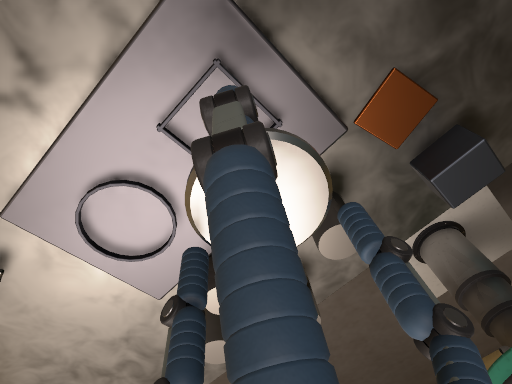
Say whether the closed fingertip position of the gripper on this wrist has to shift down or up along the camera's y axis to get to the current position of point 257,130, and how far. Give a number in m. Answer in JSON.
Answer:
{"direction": "up", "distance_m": 0.021}

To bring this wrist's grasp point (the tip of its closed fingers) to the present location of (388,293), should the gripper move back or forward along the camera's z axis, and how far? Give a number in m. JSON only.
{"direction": "back", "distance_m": 0.036}

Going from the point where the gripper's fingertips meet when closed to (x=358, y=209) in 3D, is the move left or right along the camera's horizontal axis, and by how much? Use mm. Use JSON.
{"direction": "right", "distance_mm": 53}

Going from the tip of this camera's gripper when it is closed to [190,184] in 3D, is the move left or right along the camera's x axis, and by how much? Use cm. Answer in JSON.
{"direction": "left", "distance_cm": 3.6}

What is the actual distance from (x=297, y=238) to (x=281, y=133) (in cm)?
6.4

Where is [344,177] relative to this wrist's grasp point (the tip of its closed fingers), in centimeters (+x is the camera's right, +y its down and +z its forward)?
(10.8, -2.5, 24.2)

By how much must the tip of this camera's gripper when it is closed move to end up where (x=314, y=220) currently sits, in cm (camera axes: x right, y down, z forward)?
(3.0, 0.9, 1.1)

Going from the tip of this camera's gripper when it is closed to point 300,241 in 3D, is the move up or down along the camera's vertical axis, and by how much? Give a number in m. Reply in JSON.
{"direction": "down", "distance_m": 0.022}

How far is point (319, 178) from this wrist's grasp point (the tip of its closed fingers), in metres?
0.033

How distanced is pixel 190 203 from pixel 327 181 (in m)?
0.073

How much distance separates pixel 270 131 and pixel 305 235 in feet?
0.216

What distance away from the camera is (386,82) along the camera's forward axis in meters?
0.358

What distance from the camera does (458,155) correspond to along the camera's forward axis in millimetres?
366

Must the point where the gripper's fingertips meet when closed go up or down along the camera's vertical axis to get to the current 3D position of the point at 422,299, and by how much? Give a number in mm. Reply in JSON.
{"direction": "down", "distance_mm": 35}

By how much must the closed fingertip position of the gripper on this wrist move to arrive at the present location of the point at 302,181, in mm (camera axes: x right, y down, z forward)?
(21, -12, -3)

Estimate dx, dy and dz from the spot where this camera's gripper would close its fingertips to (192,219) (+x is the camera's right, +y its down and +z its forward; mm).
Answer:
(-37, 8, 2)

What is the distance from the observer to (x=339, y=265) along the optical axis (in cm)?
49.4

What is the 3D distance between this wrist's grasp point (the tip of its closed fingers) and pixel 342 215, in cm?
4.7

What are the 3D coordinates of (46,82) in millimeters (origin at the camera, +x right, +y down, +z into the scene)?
(-205, -107, 326)

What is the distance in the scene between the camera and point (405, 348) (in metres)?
2.105
